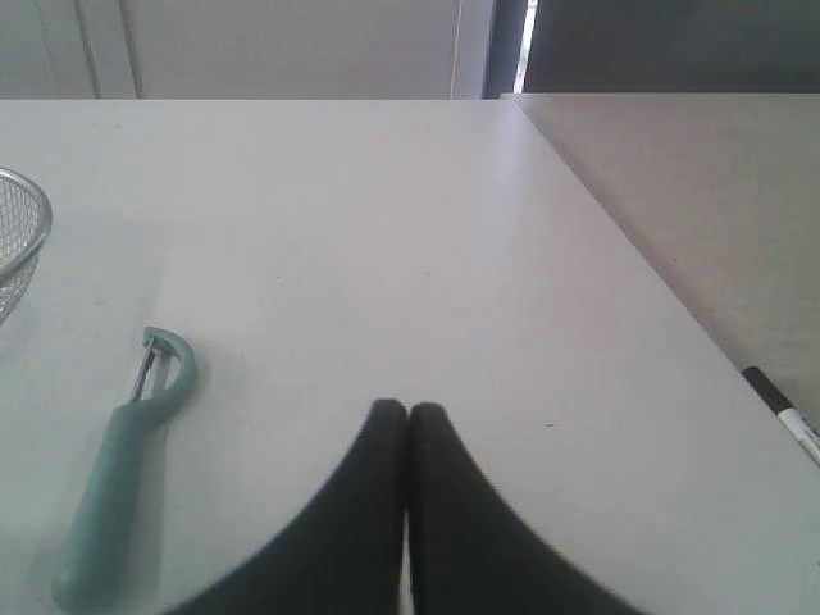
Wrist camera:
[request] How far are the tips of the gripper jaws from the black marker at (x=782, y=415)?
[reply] 11.0 inches
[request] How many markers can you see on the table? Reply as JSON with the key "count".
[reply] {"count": 1}
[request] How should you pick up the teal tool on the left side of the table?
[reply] Grip it around the thick part of its handle and keep clear of the metal part.
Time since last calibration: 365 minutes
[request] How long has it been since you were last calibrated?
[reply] It has been 365 minutes since my last calibration.
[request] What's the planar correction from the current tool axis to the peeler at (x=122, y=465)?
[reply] 4.8 inches left; 3.7 inches down
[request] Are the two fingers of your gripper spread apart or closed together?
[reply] closed together
